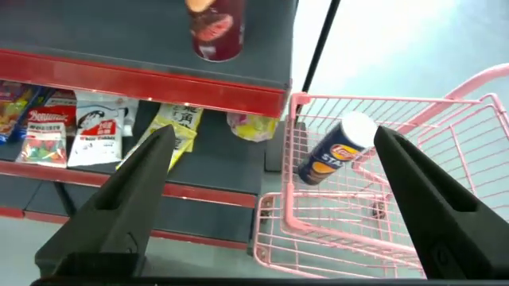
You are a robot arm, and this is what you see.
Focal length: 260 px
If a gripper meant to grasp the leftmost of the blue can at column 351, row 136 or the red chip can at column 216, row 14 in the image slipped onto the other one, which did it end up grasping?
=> The blue can.
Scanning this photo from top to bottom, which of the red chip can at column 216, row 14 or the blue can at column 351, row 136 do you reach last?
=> The blue can.
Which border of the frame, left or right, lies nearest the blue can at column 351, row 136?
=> Right.
